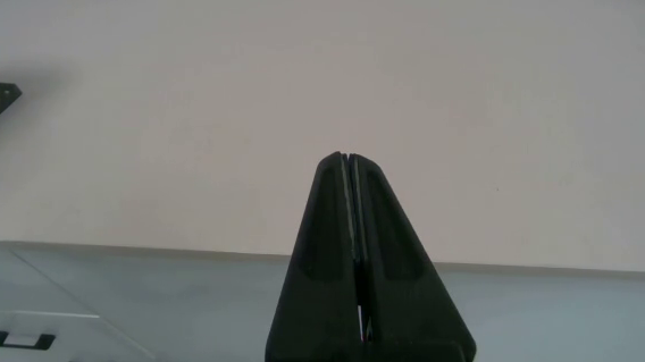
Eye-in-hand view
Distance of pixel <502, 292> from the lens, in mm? About 328 millimeters.
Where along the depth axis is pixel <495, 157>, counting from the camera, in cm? About 35.0 centimeters.
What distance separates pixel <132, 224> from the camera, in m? About 0.324 meters.
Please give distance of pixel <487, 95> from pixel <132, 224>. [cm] About 37.0 centimeters.
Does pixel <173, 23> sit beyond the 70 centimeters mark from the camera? No.
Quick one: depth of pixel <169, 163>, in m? About 0.356 meters.
